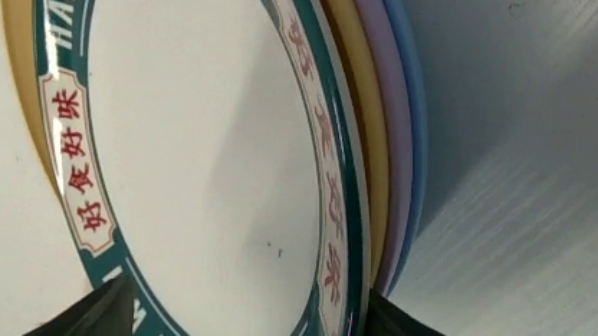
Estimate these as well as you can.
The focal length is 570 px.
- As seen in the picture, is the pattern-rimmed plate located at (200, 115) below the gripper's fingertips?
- No
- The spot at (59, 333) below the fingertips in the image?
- Yes
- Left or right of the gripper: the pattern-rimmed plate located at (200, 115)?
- Left
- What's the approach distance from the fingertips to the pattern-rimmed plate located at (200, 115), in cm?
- 7.6 cm
